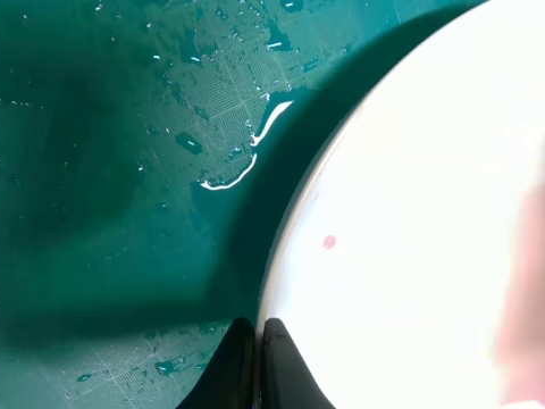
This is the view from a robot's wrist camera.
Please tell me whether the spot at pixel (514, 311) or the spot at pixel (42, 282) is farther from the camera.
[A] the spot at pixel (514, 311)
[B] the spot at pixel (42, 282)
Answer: A
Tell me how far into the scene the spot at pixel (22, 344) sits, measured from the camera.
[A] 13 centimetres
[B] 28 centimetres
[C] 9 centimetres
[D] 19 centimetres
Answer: C
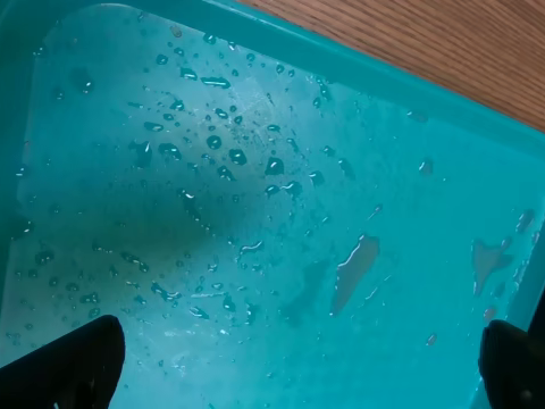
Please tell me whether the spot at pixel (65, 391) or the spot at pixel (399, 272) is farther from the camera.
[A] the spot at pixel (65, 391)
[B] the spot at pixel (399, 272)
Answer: B
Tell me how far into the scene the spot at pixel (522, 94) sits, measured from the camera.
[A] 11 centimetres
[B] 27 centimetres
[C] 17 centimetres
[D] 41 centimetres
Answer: B
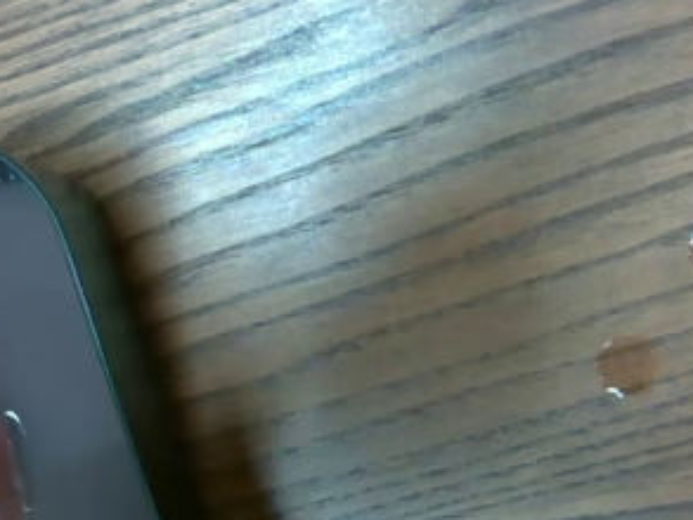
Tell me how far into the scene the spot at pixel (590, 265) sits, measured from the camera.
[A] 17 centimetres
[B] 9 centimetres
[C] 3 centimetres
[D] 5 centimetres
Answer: A
